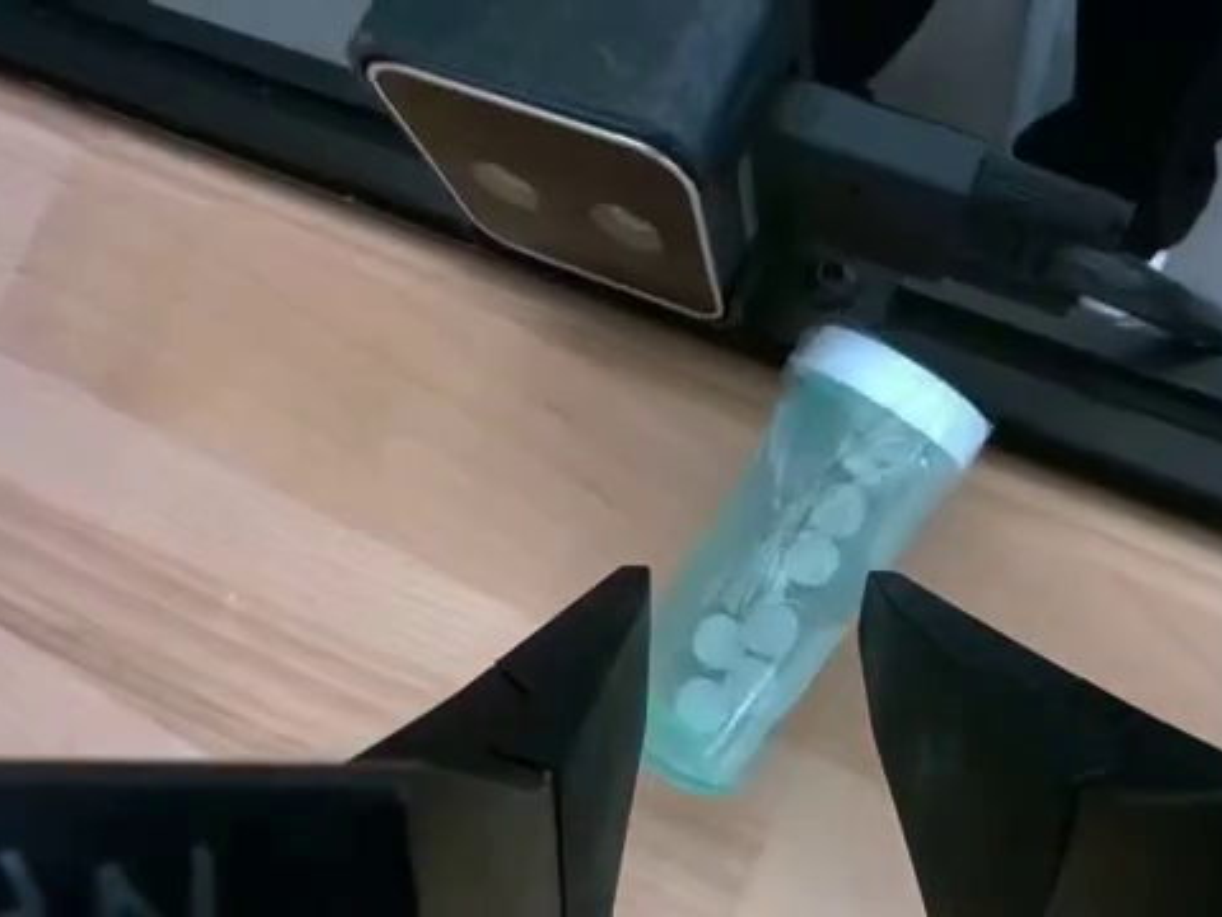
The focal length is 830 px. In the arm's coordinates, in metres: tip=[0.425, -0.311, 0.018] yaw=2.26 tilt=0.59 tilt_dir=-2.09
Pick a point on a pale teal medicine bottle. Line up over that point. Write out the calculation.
Pale teal medicine bottle: pixel (805, 561)
Spot straight below the gripper: (761, 610)
Error right in the image ~ 0.006 m
Error up in the image ~ 0.006 m
Image right, in the arm's axes = (cos(yaw), sin(yaw)) = (cos(2.26), sin(2.26)) = (-0.636, 0.772)
Image up, in the arm's axes = (-sin(yaw), cos(yaw)) = (-0.772, -0.636)
Move = error right * image right + error up * image up = 0.006 * (-0.636, 0.772) + 0.006 * (-0.772, -0.636) = (-0.008, 0.001) m
Goal = tip + move = (0.425, -0.311) + (-0.008, 0.001) = (0.417, -0.310) m
Length of the move = sqrt((-0.008)**2 + 0.001**2) = 0.008 m
Lined up to begin with (within 0.02 m)? 0.008 < 0.02, so yes
